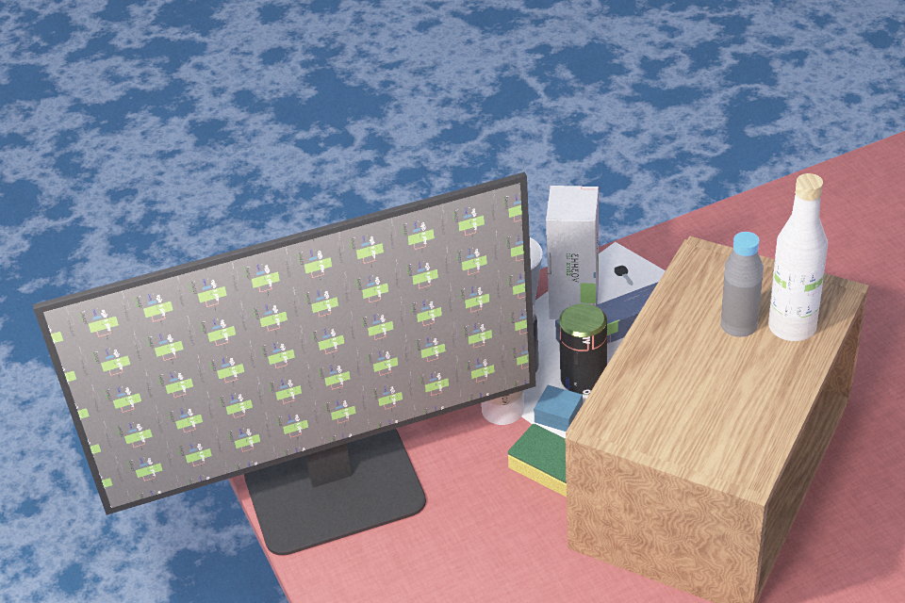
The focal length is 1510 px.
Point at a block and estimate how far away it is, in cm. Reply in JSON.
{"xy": [557, 408], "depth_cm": 207.9}
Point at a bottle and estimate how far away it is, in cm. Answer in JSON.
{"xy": [742, 286], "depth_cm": 184.0}
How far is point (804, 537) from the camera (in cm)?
192.6
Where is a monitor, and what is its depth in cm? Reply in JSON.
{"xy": [302, 361], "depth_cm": 185.8}
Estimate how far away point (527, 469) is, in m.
2.016
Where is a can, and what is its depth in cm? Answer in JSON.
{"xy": [582, 347], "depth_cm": 206.4}
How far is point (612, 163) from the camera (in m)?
3.530
